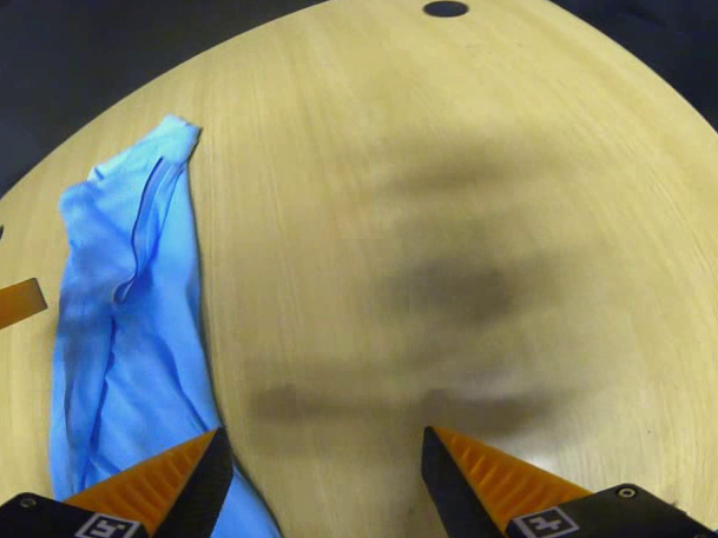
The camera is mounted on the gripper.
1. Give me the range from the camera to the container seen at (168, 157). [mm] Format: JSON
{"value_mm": null}
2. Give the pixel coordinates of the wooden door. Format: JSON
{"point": null}
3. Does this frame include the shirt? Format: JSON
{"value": true}
